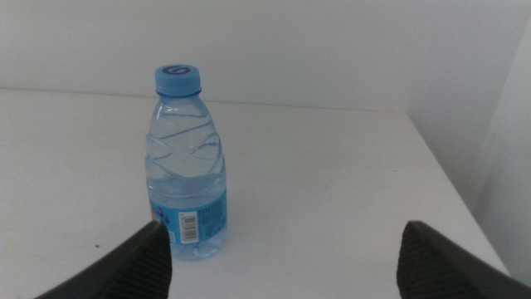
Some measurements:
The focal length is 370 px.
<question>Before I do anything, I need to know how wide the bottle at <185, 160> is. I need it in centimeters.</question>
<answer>6.3 centimeters</answer>
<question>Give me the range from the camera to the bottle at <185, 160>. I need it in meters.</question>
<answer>0.288 meters</answer>
